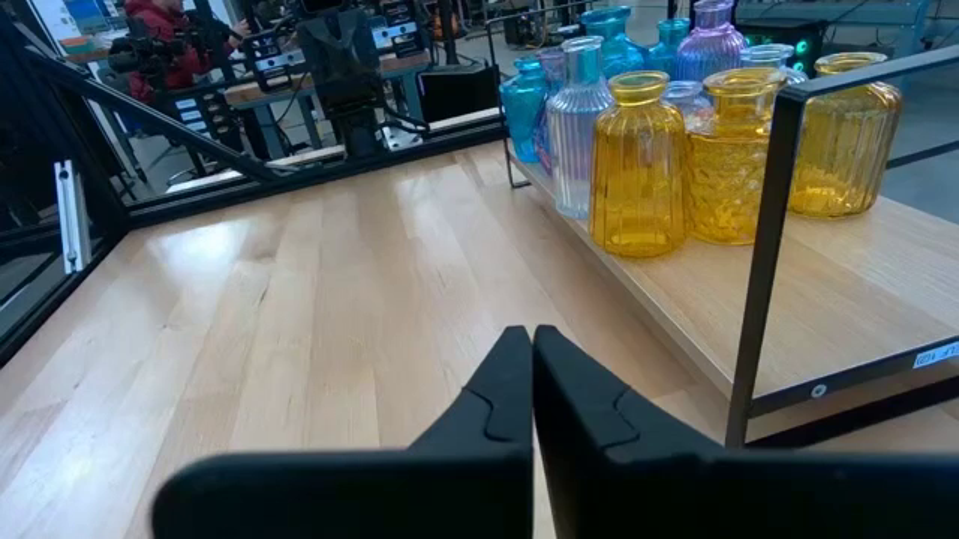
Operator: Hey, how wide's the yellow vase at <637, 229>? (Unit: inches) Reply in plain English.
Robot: The yellow vase at <637, 229> is approximately 2.1 in in width.
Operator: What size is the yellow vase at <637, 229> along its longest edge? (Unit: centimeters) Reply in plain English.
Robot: A ruler laid along the yellow vase at <637, 229> would read about 11.8 cm.
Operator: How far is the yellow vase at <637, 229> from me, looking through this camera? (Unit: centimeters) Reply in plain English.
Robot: The depth of the yellow vase at <637, 229> is 32.1 cm.
